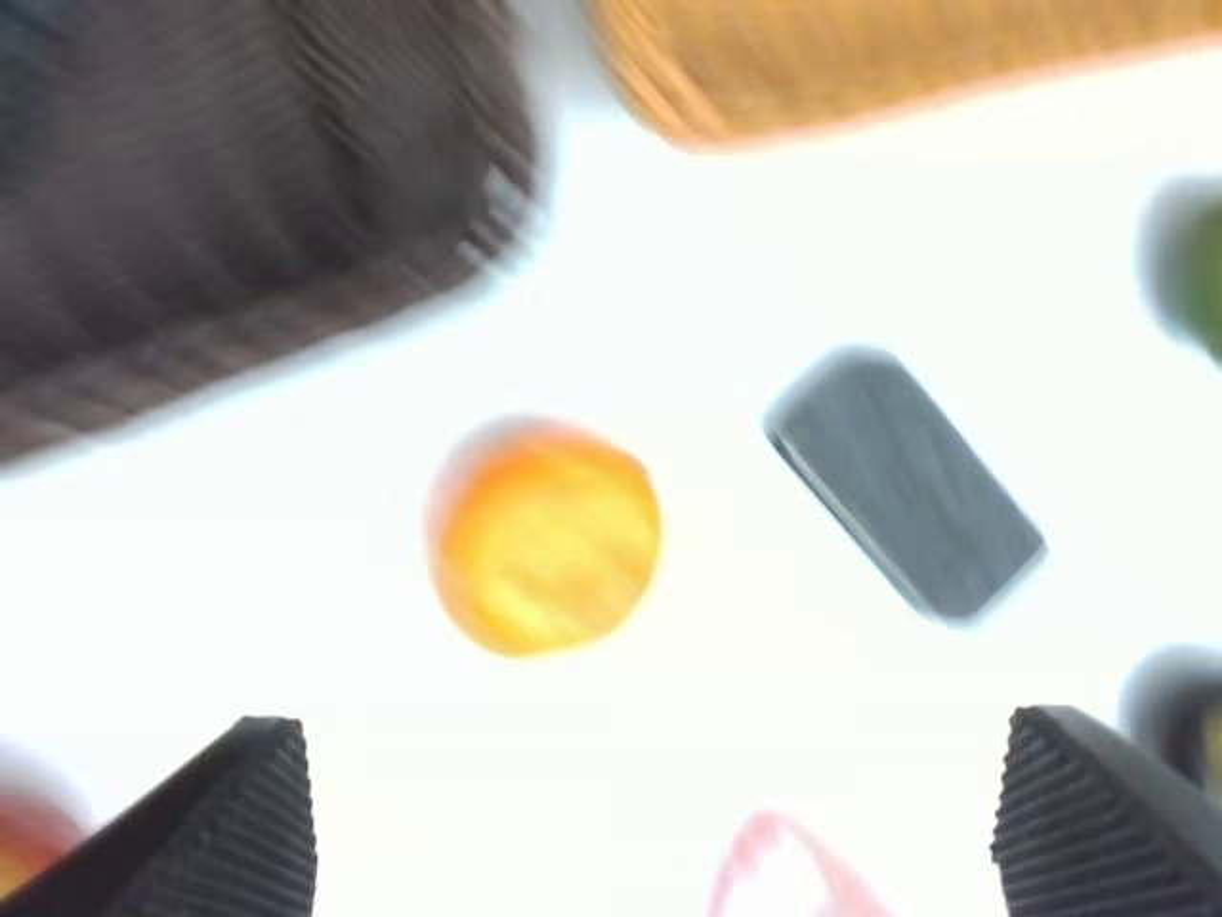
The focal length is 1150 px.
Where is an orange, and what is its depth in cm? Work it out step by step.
Pixel: (545, 537)
Edges: (455, 489), (638, 600)
Apparent size = sqrt((638 - 455)**2 + (600 - 489)**2) = 214 px
Real size ~ 6.4 cm
Distance = focal length * real size / apparent size = 1150 * 6.4 / 214 = 34.4 cm
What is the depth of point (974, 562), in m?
0.422
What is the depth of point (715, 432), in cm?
38.7
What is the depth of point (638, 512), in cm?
34.2
